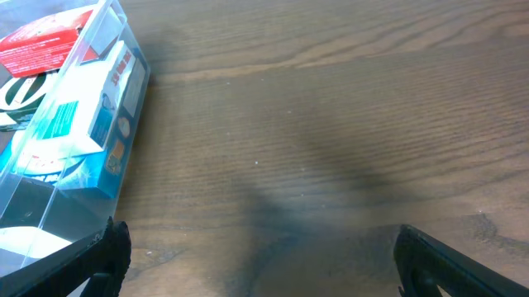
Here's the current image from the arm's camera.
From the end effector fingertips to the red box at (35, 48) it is 263 millimetres.
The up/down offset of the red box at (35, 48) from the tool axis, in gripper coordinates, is 54 millimetres up.
